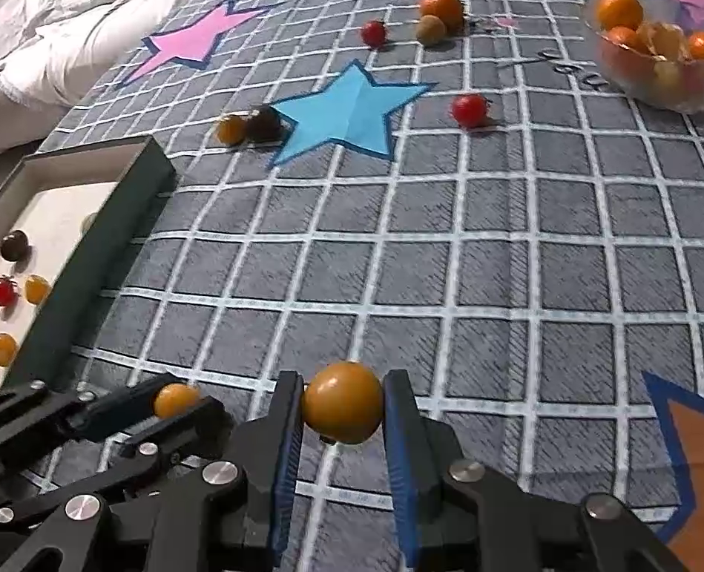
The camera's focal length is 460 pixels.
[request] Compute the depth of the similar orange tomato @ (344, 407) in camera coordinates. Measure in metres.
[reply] 0.108 metres
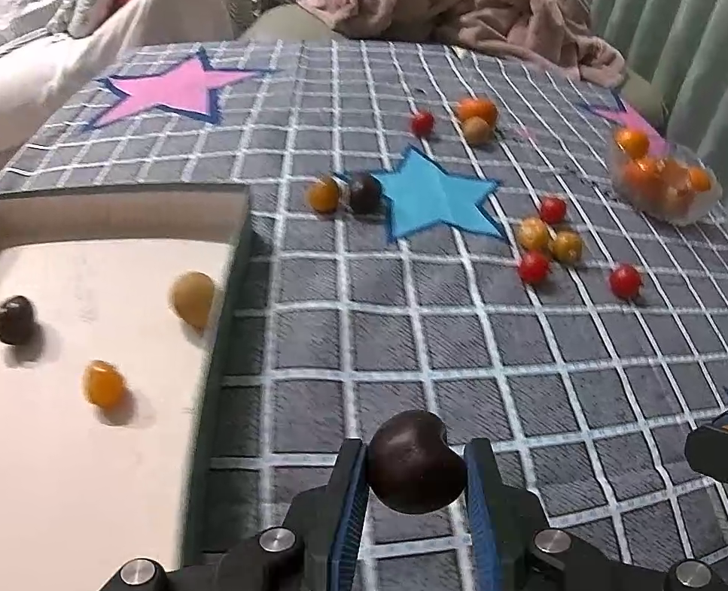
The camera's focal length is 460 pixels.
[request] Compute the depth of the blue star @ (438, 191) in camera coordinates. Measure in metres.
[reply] 0.343 metres
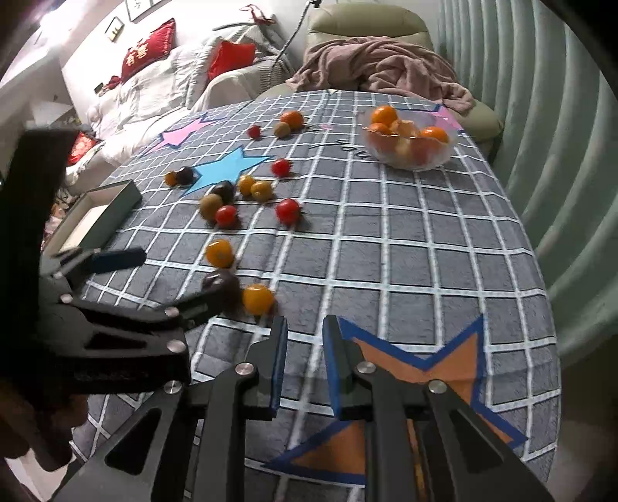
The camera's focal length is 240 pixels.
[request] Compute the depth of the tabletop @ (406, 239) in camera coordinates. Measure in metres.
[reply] 0.180 metres
